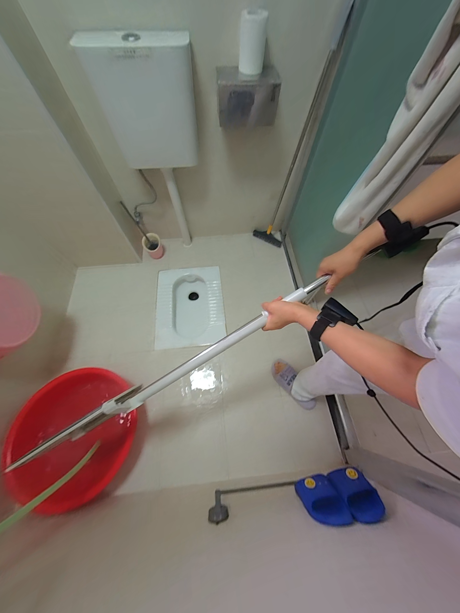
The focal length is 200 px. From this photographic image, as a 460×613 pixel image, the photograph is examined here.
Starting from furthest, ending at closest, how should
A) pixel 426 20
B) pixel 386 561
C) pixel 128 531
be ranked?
1. pixel 426 20
2. pixel 128 531
3. pixel 386 561

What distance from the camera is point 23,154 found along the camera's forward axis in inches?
30.69

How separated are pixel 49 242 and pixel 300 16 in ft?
4.80

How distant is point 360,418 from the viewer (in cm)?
95.7

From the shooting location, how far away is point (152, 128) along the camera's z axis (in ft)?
2.71

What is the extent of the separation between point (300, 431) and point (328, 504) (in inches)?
16.67

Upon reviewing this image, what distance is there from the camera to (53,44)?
0.61 metres

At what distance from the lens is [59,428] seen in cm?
83.0

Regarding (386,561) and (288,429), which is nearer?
(386,561)

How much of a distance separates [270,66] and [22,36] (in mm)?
787

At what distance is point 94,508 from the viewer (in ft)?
2.46

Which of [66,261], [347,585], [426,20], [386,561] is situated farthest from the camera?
[66,261]

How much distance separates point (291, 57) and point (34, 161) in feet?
3.52

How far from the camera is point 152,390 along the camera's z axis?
0.53 m

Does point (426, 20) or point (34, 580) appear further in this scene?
point (426, 20)

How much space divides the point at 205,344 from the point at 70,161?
41.80 inches

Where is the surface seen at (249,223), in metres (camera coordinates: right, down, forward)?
(0.144, -0.609, 1.442)

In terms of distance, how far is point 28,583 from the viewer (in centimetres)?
43.7

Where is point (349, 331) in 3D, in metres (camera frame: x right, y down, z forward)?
(0.215, 0.045, 0.356)

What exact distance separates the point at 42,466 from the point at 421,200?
1.45m

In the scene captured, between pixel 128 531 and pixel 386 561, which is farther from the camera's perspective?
pixel 128 531

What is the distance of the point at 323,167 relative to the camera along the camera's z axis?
1142mm

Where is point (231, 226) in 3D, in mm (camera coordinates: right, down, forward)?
(12, -587, 1441)
